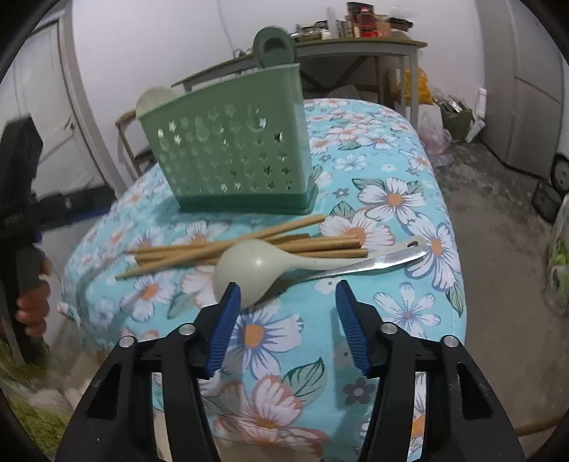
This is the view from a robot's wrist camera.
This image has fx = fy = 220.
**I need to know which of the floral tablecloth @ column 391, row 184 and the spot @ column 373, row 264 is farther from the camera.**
The floral tablecloth

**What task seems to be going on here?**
Kitchen utensils on a table seem to be getting picked up or sorted.

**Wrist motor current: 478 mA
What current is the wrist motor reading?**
478 mA

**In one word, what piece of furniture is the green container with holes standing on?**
Table

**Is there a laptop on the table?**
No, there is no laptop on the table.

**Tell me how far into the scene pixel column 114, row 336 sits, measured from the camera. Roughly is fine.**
Approx. 14 cm

